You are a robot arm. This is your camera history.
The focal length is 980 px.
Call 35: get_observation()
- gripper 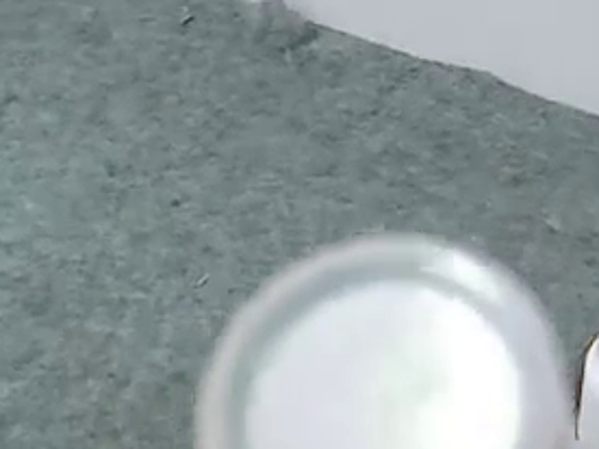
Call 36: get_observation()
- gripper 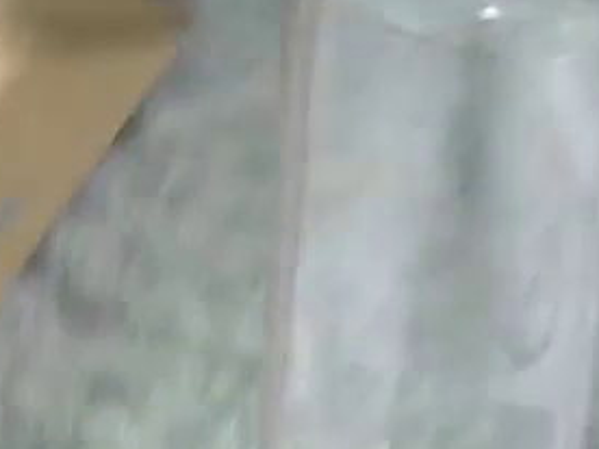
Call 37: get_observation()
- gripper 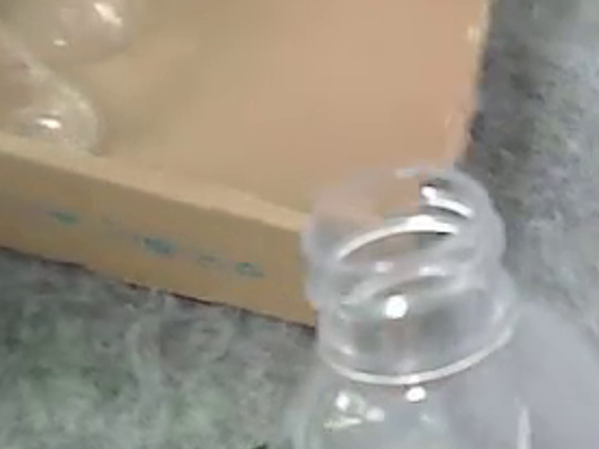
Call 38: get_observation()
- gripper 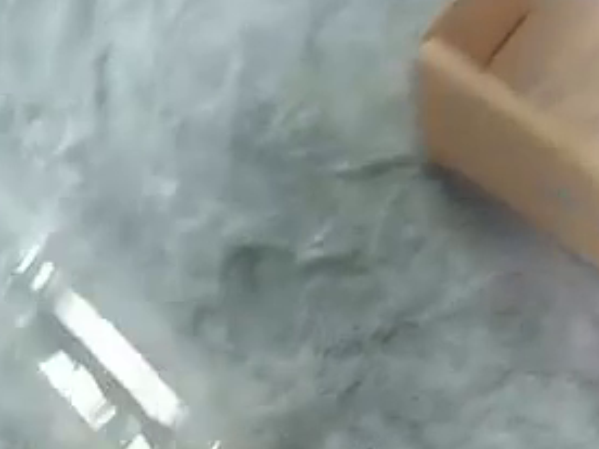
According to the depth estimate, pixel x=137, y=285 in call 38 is 28.0 cm from the camera.
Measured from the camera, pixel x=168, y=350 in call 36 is 21.3 cm away.
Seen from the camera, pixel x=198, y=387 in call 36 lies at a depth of 21.2 cm.
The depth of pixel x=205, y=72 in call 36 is 19.9 cm.
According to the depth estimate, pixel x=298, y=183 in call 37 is 29.5 cm from the camera.
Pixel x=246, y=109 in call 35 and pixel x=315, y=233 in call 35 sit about 9.5 cm from each other.
